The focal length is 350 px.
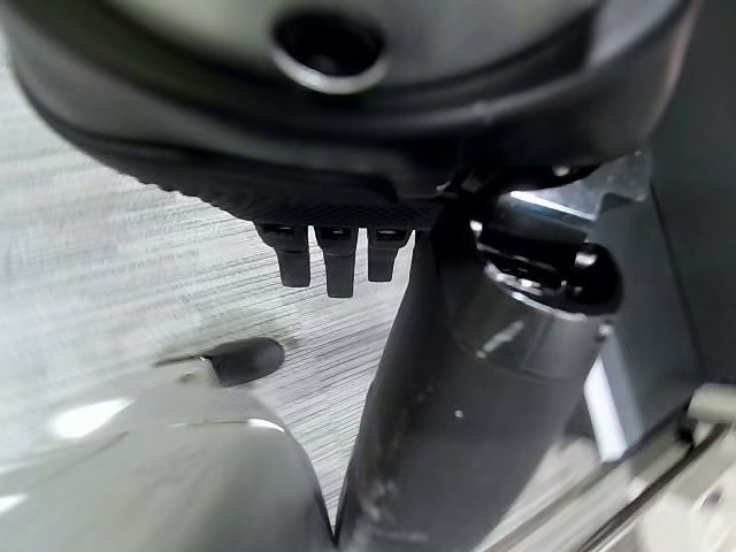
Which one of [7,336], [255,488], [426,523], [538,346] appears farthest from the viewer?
[7,336]

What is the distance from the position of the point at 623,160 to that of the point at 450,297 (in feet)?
0.119

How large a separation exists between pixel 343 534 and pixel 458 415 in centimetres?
6.3

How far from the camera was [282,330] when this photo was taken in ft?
2.073

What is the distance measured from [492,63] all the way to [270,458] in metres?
0.202

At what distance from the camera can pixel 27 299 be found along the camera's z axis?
50.5cm

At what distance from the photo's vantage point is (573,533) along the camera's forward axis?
74.1cm

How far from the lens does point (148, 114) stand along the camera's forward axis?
48mm

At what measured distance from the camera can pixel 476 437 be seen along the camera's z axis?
2.83 inches

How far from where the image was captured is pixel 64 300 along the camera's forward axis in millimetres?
522

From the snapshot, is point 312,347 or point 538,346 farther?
point 312,347

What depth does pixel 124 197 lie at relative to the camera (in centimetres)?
55.4

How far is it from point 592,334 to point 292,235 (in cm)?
9.2

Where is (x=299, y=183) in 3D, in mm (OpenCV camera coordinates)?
(-15, -19, 62)

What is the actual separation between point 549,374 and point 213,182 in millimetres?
70

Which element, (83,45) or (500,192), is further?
(500,192)

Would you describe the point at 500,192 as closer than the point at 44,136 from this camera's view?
Yes

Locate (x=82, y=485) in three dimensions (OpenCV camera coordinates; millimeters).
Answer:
(-158, 103, 179)

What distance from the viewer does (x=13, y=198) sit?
0.506m

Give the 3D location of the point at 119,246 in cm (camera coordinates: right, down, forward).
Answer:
(-42.1, -6.6, 54.8)

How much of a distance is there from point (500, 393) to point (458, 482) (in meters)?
0.025

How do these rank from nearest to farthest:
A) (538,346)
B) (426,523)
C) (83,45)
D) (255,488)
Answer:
(83,45) → (538,346) → (426,523) → (255,488)

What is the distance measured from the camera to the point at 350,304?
68.0 cm
